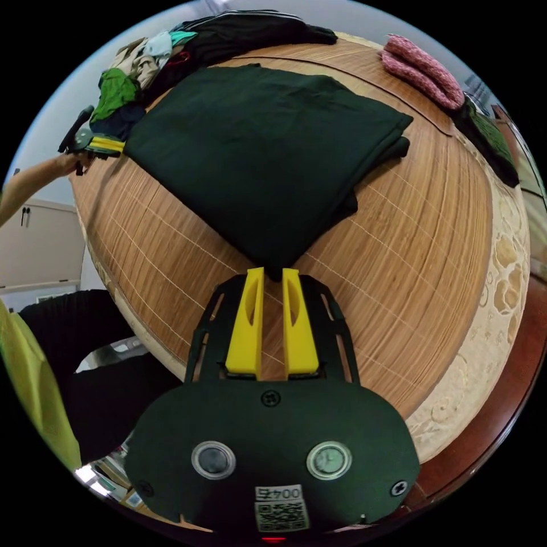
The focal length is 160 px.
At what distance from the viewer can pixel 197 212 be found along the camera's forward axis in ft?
0.59

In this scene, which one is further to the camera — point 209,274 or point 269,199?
point 209,274

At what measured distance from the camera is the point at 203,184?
0.17m

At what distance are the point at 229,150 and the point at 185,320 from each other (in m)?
0.24

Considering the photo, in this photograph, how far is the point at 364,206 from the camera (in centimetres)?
16.8

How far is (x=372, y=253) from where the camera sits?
0.17 m

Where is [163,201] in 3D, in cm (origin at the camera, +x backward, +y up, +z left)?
(-20.4, 12.3, 18.1)

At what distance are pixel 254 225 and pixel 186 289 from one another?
0.13 m

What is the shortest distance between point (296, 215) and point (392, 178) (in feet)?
0.52

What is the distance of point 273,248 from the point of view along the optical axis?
0.17 meters

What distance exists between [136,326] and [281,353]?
26.0 centimetres

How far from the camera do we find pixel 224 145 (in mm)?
169

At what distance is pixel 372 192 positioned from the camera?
0.542 feet

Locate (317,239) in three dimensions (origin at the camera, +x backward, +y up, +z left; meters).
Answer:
(-0.177, 0.044, -0.050)

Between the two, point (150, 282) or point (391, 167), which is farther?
point (150, 282)

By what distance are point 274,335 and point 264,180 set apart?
18.5cm

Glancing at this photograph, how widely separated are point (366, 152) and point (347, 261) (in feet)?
0.48

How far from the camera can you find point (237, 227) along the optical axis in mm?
171

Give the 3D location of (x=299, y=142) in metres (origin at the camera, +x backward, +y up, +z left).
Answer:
(-0.155, 0.169, -0.032)

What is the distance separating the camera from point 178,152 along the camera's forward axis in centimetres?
17.7
